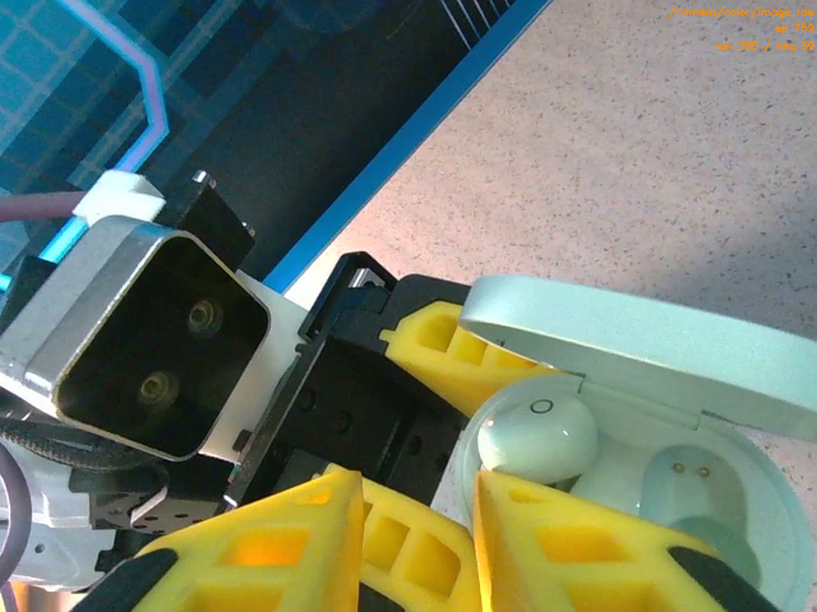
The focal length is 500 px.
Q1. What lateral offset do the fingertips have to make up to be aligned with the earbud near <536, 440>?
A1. 22 mm right.

